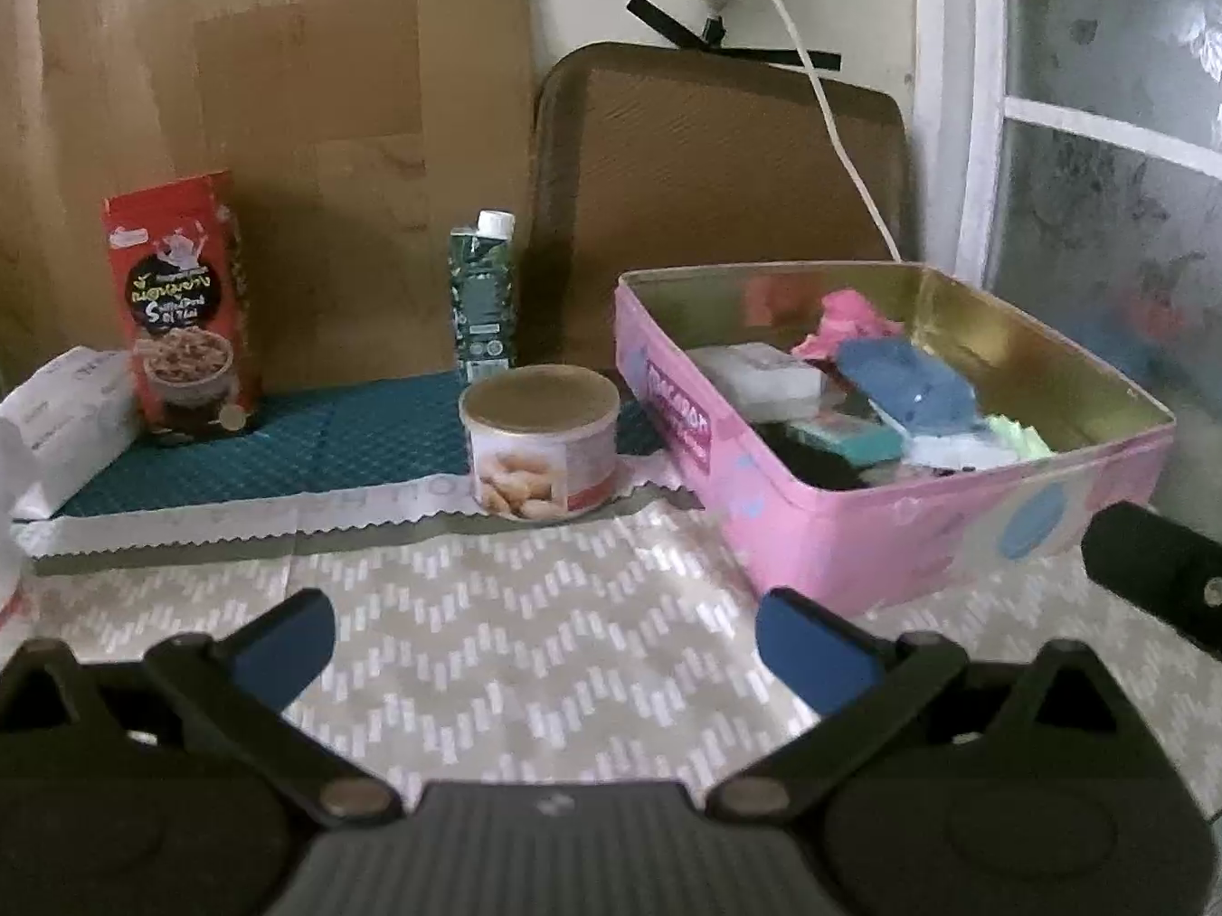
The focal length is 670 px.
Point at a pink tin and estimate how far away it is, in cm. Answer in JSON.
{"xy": [936, 532], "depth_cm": 24.9}
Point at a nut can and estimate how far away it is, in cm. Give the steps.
Pixel: (543, 441)
Opposite edges: (470, 450), (616, 436)
Size in pixels = √((616 - 470)² + (450 - 436)²) = 147 px
Real size ≈ 7.3 cm
Depth = focal length × real size / size in pixels = 670 × 7.3 / 147 = 33.3 cm
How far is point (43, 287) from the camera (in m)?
0.444
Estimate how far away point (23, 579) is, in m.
0.253
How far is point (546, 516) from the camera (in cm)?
33.5
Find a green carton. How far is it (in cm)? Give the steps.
Pixel: (486, 297)
Opposite edges: (452, 300), (512, 300)
Size in pixels = 512 - 452 = 60 px
Real size ≈ 4.5 cm
Depth = focal length × real size / size in pixels = 670 × 4.5 / 60 = 50.2 cm
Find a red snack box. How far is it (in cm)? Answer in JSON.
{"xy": [181, 306], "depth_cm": 39.0}
